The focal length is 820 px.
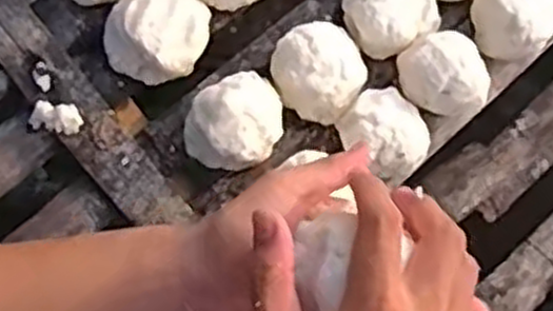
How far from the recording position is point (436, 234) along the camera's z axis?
0.415 m

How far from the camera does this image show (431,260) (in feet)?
1.333

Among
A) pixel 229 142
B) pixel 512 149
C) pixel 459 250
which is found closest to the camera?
pixel 459 250

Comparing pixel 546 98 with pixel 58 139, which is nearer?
pixel 58 139

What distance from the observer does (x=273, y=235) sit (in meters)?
0.397

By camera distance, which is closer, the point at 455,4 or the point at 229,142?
the point at 229,142

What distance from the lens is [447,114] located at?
2.208 ft

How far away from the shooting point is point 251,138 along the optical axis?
62.5cm

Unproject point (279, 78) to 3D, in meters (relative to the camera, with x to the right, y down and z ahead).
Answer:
(0.002, -0.060, 0.645)

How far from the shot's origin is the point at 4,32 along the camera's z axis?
65.6 cm

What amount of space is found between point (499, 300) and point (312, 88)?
22.0 centimetres

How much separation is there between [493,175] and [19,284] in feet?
1.327

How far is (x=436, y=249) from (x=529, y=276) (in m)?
0.283

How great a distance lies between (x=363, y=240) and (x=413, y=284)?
0.033 metres

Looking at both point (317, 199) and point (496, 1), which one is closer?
point (317, 199)

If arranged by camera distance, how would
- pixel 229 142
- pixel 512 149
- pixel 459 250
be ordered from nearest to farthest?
pixel 459 250
pixel 229 142
pixel 512 149

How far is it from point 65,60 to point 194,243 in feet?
0.967

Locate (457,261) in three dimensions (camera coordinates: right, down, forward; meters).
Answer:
(0.088, 0.052, 0.412)

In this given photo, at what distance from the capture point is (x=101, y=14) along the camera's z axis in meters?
0.669

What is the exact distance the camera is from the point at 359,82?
657 millimetres

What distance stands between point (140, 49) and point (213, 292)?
0.858ft

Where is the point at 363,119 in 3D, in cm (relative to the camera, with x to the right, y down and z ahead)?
(6.7, -2.8, 63.6)

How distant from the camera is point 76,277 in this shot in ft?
1.381
